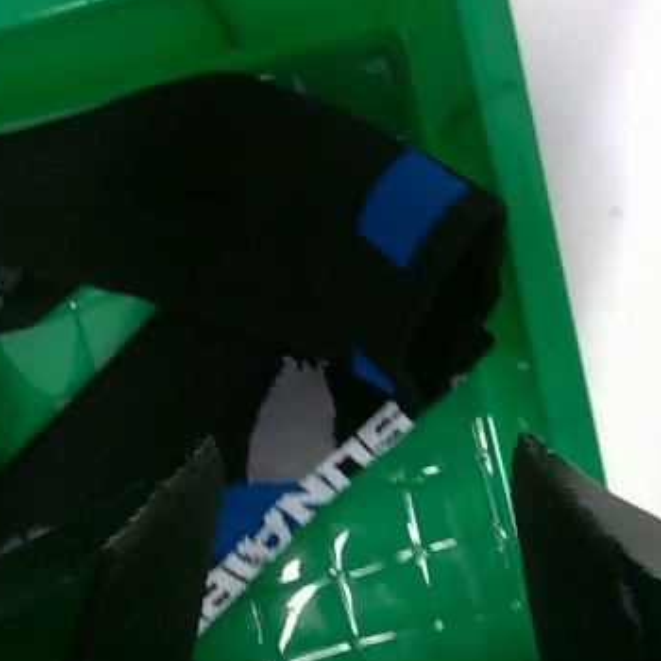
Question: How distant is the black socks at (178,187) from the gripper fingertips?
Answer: 9 cm

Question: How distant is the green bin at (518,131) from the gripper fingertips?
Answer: 8 cm

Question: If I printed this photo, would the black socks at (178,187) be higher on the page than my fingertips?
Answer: yes

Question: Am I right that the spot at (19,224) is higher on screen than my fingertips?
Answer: yes

